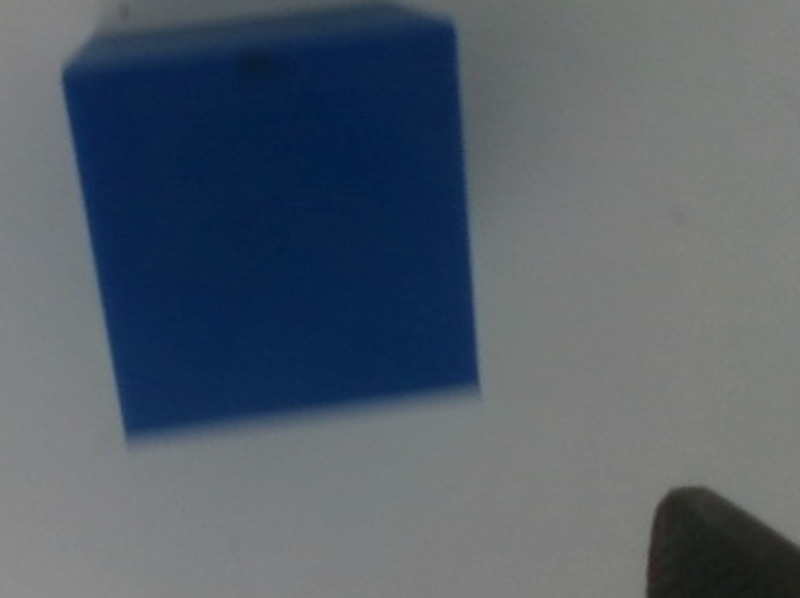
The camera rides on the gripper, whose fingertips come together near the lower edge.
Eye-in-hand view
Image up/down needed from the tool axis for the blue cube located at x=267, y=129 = Up.
